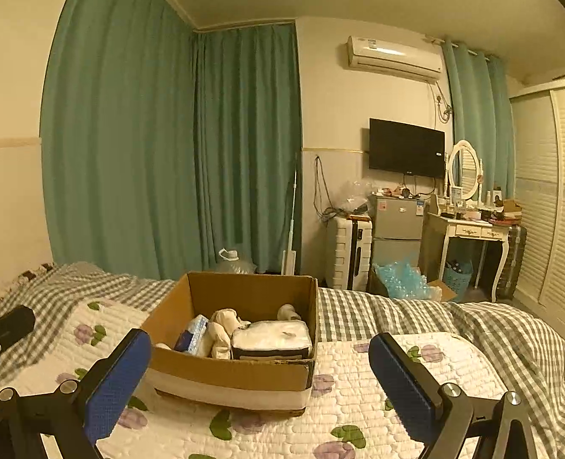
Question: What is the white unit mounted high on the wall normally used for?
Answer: It is normally used to cool or heat the air in the room.

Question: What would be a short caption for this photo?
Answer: Open cardboard box on a bedroom bed

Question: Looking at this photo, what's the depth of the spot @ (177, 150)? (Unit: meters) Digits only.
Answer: 1.76

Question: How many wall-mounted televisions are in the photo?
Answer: Just one

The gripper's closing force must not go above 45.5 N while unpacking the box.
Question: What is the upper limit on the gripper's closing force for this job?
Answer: The gripper's closing force is limited to 45.5 N.

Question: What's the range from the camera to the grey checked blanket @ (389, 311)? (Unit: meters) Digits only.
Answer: 0.49

